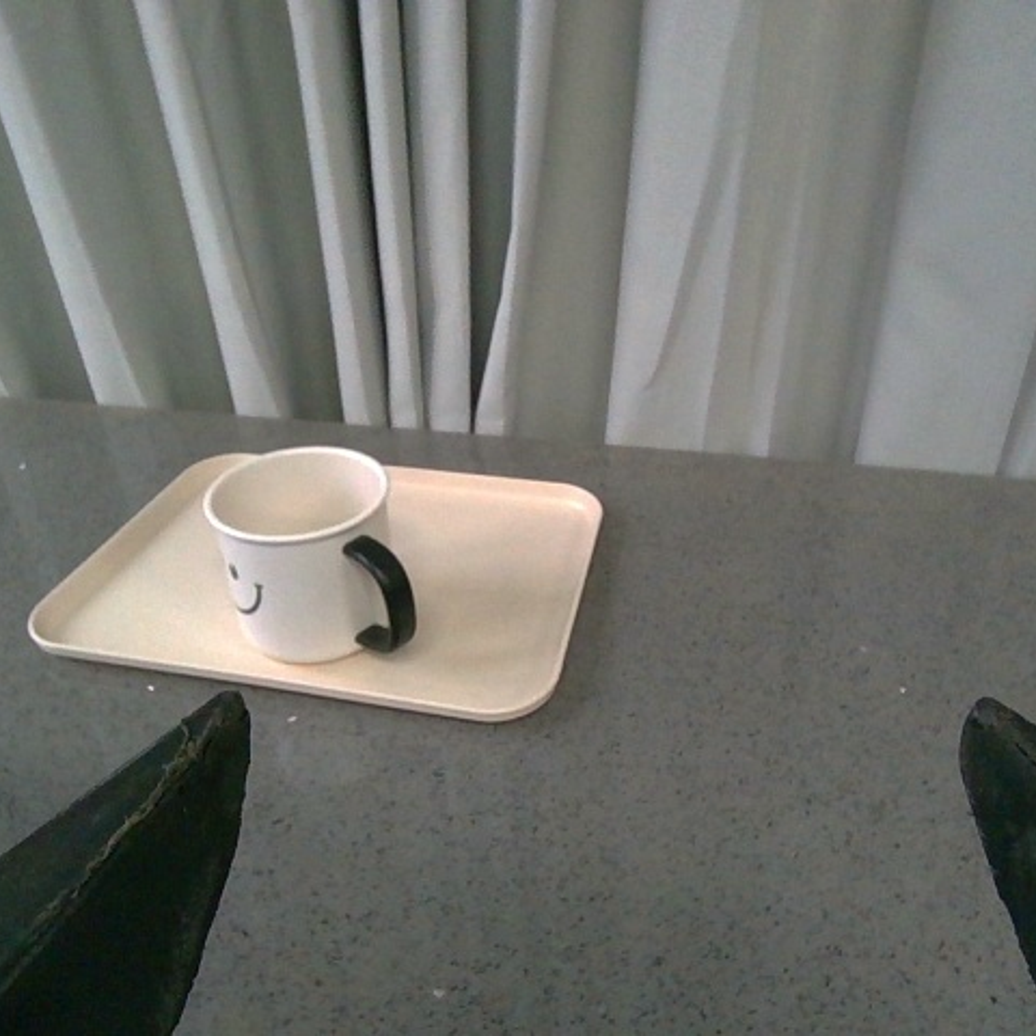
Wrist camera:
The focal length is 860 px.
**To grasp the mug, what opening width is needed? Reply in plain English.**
Something like 82 mm.

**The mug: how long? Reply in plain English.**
Somewhere around 122 mm.

